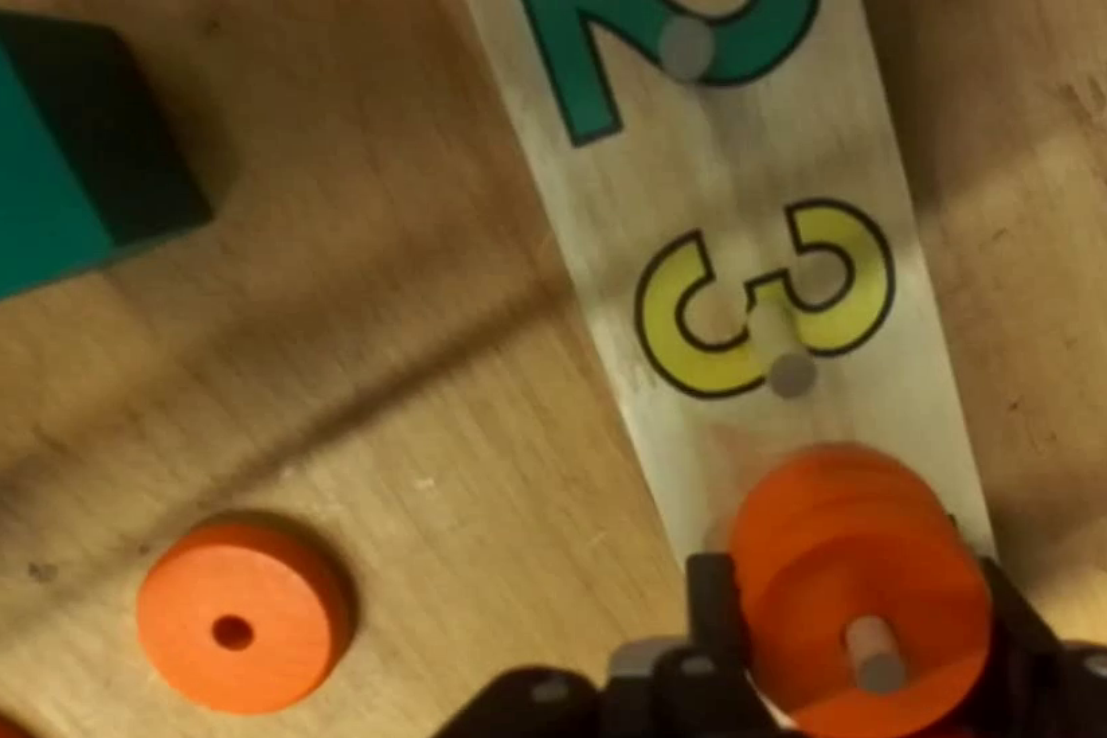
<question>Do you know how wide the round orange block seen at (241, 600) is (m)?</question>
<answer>0.036 m.</answer>
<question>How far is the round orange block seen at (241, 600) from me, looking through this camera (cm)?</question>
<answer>17.6 cm.</answer>
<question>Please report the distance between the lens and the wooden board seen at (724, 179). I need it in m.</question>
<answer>0.156 m.</answer>
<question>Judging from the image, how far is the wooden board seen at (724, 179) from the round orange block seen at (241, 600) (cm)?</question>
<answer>11.2 cm.</answer>
